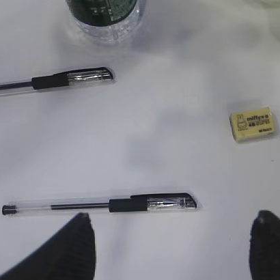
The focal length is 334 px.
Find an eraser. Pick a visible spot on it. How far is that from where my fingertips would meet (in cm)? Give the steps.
Where the fingertips would meet: pixel (171, 221), depth: about 12.1 cm
Eraser: pixel (253, 123), depth: about 27.2 cm
Ahead = object depth - fingertip depth = 27.2 - 12.1 = 15.1 cm
Right of the fingertips: about 6.5 cm
Down from the fingertips: about -4.8 cm
Distance = sqrt(ahead^2 + right^2 + down^2) = sqrt(15.1^2 + 6.5^2 + (-4.8)^2) = 17.1 cm
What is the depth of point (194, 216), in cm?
26.5
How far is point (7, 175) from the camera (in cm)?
27.8
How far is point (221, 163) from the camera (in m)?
0.275
